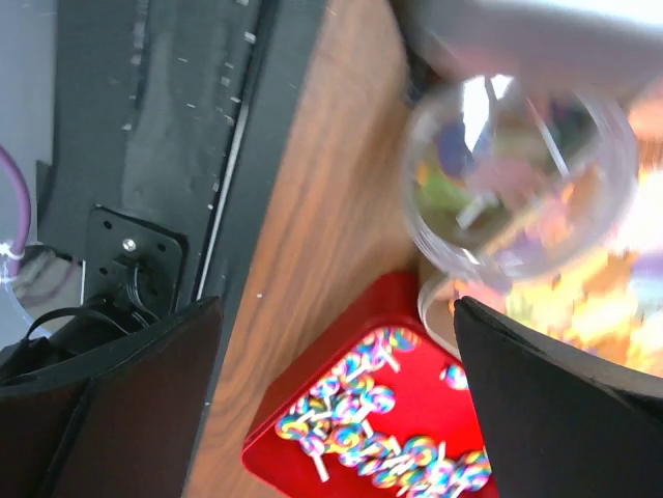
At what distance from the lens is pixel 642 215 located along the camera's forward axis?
0.222m

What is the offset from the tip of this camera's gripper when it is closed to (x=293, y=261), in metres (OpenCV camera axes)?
(-0.030, -0.013, 0.131)

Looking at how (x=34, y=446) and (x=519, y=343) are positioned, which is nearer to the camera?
(x=34, y=446)

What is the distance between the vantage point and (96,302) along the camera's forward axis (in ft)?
0.977

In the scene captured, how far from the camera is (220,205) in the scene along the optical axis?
285 mm

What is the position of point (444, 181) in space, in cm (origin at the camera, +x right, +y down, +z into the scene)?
(4.2, -3.0, 16.4)

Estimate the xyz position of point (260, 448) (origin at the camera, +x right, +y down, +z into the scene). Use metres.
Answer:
(-0.062, 0.150, 0.315)

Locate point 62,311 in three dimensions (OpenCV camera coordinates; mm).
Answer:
(-200, 41, 291)

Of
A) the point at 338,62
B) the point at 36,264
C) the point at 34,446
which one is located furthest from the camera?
the point at 36,264

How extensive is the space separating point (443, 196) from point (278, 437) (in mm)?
256

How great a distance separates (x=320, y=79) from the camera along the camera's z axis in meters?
0.224

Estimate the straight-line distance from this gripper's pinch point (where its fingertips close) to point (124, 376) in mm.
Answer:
78

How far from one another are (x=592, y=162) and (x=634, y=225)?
0.135m

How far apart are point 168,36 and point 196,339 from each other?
0.184 metres

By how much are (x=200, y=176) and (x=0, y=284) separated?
0.706 ft

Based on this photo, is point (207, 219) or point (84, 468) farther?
point (207, 219)

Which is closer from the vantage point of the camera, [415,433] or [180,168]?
[180,168]

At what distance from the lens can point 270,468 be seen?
1.022 feet

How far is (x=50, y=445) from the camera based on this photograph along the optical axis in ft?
0.208

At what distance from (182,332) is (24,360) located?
0.168 metres

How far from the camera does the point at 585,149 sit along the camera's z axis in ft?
0.407

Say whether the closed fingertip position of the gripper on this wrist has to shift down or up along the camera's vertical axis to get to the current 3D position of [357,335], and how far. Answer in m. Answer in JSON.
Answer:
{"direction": "down", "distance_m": 0.028}

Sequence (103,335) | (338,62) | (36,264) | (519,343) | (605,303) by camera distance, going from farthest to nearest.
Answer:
(36,264)
(103,335)
(605,303)
(338,62)
(519,343)

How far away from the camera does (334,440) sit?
0.329m

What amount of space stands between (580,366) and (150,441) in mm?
97

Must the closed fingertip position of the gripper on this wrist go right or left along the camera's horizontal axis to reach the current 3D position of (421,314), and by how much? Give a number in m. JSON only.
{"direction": "right", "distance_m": 0.044}

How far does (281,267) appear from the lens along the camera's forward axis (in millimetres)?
284
